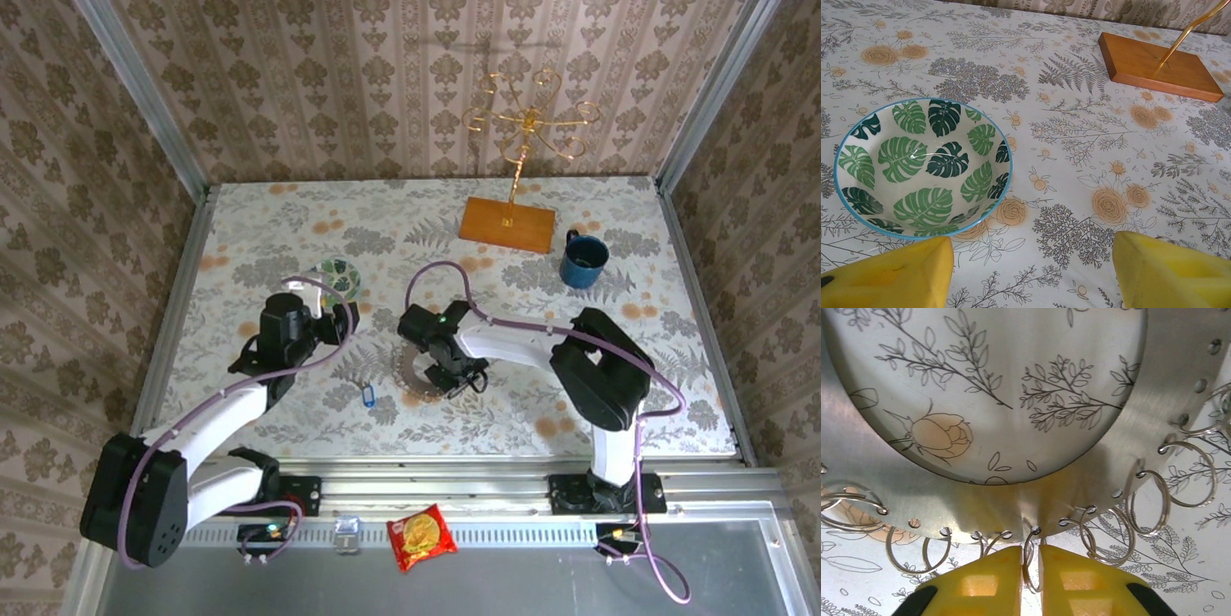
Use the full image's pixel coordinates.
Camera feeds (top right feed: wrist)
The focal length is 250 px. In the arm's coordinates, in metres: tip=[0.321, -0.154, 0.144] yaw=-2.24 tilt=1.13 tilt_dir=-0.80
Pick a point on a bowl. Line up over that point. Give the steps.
Bowl: pixel (859, 160)
Going straight down, the gripper lands at: (991, 298)
Gap right in the picture ≈ -0.110 m
Gap up in the picture ≈ 0.080 m
Picture right, in the arm's axes = (cos(yaw), sin(yaw)) = (cos(-2.24), sin(-2.24)) = (-0.620, -0.784)
Picture up, in the arm's axes = (-sin(yaw), cos(yaw)) = (0.784, -0.620)
Move = gap right × picture right + gap up × picture up = -0.110 × (-0.620, -0.784) + 0.080 × (0.784, -0.620) = (0.131, 0.037) m
New position = tip + move = (0.321, -0.154) + (0.131, 0.037) = (0.452, -0.117) m
Distance to move = √(0.131² + 0.037²) = 0.136 m
Lined up to begin with (within 0.02 m)? 0.136 ≥ 0.02, so no
